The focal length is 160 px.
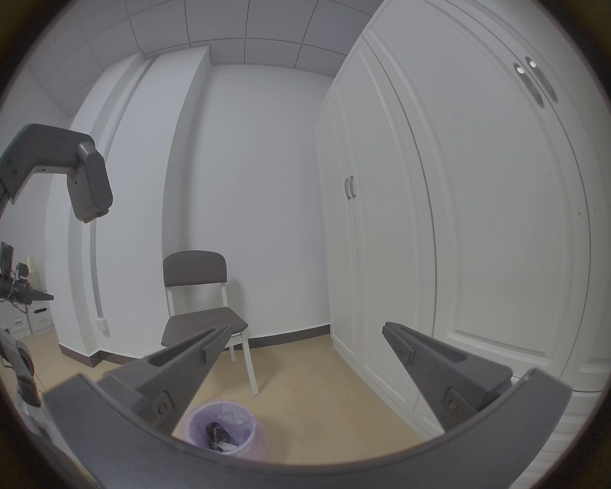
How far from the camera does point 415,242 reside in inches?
17.91

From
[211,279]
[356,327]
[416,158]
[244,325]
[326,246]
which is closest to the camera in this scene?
[416,158]

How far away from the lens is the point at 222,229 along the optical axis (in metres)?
1.155

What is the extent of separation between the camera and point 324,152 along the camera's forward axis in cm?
103.4

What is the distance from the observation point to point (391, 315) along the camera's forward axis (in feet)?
1.843

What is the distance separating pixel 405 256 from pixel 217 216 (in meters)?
1.213

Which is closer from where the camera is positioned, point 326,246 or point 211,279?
point 211,279

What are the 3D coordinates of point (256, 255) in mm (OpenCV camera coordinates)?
(-368, 80, 1220)

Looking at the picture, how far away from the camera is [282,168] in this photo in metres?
1.309

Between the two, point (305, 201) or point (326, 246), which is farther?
point (305, 201)

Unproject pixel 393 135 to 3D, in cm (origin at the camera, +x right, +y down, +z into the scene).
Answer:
(30.9, -38.4, 47.1)

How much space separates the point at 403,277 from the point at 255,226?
1044mm

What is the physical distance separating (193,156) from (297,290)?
1.402 m

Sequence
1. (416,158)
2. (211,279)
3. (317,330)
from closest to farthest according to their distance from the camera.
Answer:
(416,158) → (211,279) → (317,330)

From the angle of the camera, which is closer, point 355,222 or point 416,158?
point 416,158

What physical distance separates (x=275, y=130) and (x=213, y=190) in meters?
0.776

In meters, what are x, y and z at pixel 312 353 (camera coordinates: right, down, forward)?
(0.055, 0.798, 1.079)

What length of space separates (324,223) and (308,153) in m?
0.733

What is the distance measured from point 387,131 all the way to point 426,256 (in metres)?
0.456

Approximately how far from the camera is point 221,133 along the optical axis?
3.820 feet

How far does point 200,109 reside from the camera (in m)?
1.101

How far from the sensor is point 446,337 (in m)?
0.333

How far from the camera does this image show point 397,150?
1.542 feet
